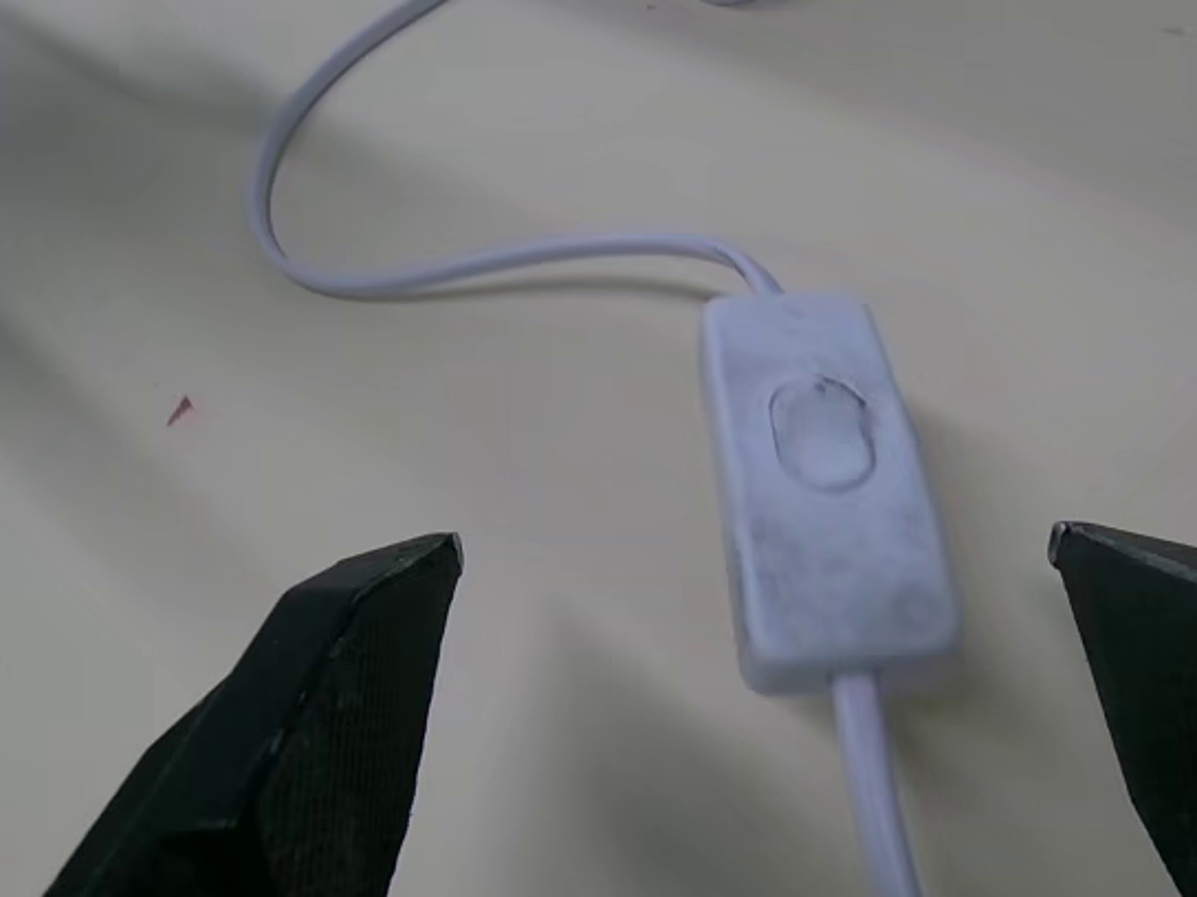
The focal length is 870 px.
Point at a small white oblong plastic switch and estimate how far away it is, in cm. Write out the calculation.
Position in the image: (841, 577)
Opposite edges: (722, 500), (923, 472)
Size in the image = √((923 − 722)² + (500 − 472)²) = 203 px
Real size ≈ 2.5 cm
Depth = focal length × real size / size in the image = 870 × 2.5 / 203 = 10.7 cm
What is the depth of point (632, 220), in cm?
18.5
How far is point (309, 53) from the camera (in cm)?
23.7
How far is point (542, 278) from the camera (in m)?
0.180
